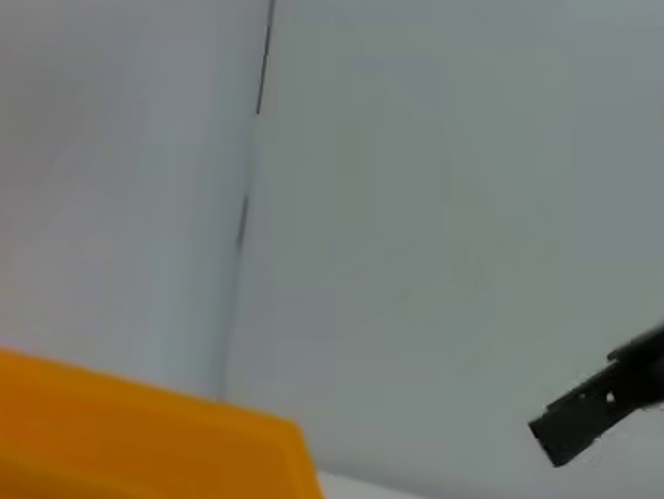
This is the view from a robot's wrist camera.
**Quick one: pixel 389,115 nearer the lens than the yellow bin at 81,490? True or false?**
false

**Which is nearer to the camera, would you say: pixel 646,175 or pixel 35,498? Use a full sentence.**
Weighing pixel 646,175 against pixel 35,498 for camera distance, the nearer is pixel 35,498.

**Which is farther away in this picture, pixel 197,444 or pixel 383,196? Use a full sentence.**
Of pixel 197,444 and pixel 383,196, the more remote from the camera is pixel 383,196.

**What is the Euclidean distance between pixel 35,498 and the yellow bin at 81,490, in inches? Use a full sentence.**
Between pixel 35,498 and the yellow bin at 81,490, the distance is 0.9 inches.

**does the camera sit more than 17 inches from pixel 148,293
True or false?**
true

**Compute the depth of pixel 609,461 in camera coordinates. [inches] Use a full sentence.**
The distance between the lens and pixel 609,461 is 31.9 inches.

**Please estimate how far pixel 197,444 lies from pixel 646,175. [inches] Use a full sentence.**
Pixel 197,444 and pixel 646,175 are 15.5 inches apart.

